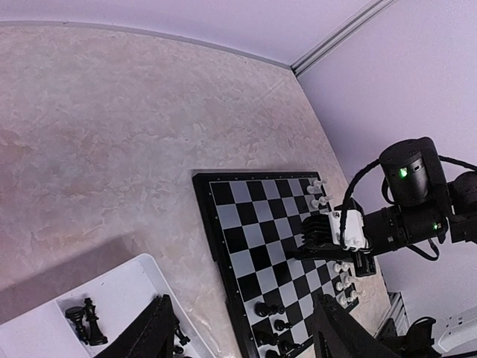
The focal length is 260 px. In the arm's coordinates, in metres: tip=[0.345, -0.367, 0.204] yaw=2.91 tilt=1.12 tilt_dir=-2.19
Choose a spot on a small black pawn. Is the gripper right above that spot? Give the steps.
Small black pawn: at (75, 313)
Spot straight below the gripper: (125, 309)
Offset right in the image ≈ -0.052 m
Offset up in the image ≈ -0.012 m
Image right, in the arm's axes = (cos(yaw), sin(yaw)) = (cos(2.91), sin(2.91)) = (-0.973, 0.230)
Image up, in the arm's axes = (-sin(yaw), cos(yaw)) = (-0.230, -0.973)
Move = offset right * image right + offset up * image up = -0.052 * (-0.973, 0.230) + (-0.012) * (-0.230, -0.973) = (0.053, 0.000) m
Goal = tip + move = (0.345, -0.367) + (0.053, 0.000) = (0.398, -0.367) m
Distance to move = sqrt(0.053^2 + 0.000^2) = 0.053 m
Lined up (within 0.02 m)? 0.053 >= 0.02, so no
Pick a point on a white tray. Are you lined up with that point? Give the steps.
White tray: at (121, 292)
Spot straight below the gripper: (125, 309)
Offset right in the image ≈ -0.006 m
Offset up in the image ≈ 0.017 m
Image right, in the arm's axes = (cos(yaw), sin(yaw)) = (cos(2.91), sin(2.91)) = (-0.973, 0.230)
Image up, in the arm's axes = (-sin(yaw), cos(yaw)) = (-0.230, -0.973)
Move = offset right * image right + offset up * image up = -0.006 * (-0.973, 0.230) + 0.017 * (-0.230, -0.973) = (0.002, -0.018) m
Goal = tip + move = (0.345, -0.367) + (0.002, -0.018) = (0.347, -0.385) m
Distance to move = sqrt(0.002^2 + (-0.018)^2) = 0.018 m
Lined up (within 0.02 m)? 0.018 < 0.02, so yes
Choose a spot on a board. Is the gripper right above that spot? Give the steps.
Board: at (254, 212)
Spot straight below the gripper: (125, 309)
Offset right in the image ≈ 0.157 m
Offset up in the image ≈ 0.143 m
Image right, in the arm's axes = (cos(yaw), sin(yaw)) = (cos(2.91), sin(2.91)) = (-0.973, 0.230)
Image up, in the arm's axes = (-sin(yaw), cos(yaw)) = (-0.230, -0.973)
Move = offset right * image right + offset up * image up = 0.157 * (-0.973, 0.230) + 0.143 * (-0.230, -0.973) = (-0.186, -0.103) m
Goal = tip + move = (0.345, -0.367) + (-0.186, -0.103) = (0.159, -0.470) m
Distance to move = sqrt((-0.186)^2 + (-0.103)^2) = 0.213 m
Lined up (within 0.02 m)? 0.213 >= 0.02, so no
